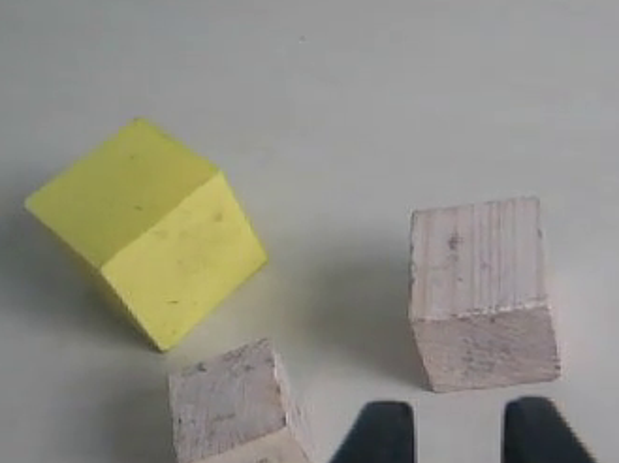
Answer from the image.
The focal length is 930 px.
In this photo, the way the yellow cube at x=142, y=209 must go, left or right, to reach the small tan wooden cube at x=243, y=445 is right.
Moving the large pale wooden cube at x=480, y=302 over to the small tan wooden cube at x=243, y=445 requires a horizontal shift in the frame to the left.
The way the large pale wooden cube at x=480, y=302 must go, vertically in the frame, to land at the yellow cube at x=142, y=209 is up.
